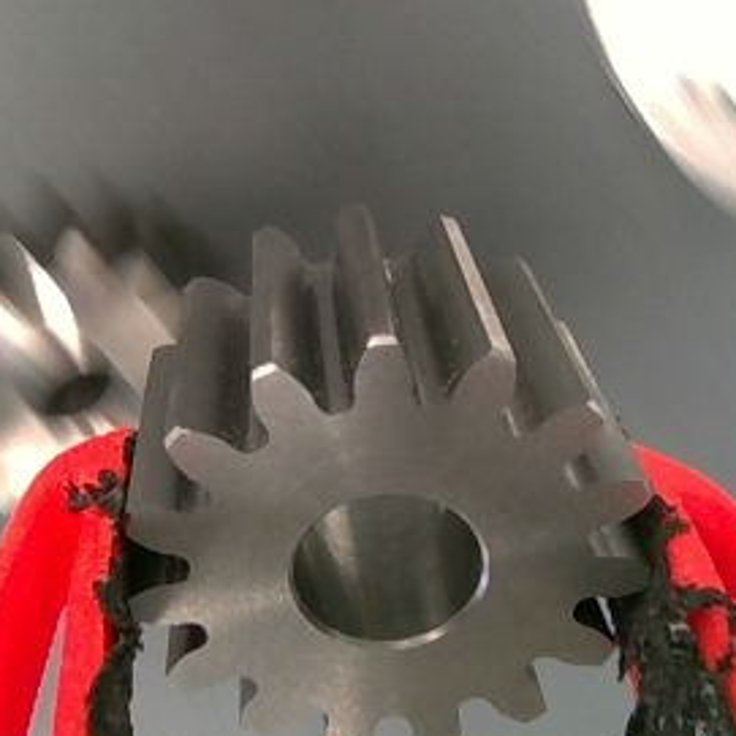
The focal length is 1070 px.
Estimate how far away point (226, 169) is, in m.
0.191
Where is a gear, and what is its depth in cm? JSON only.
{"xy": [389, 482], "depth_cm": 7.8}
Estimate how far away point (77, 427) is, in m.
0.175
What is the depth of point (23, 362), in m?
0.169
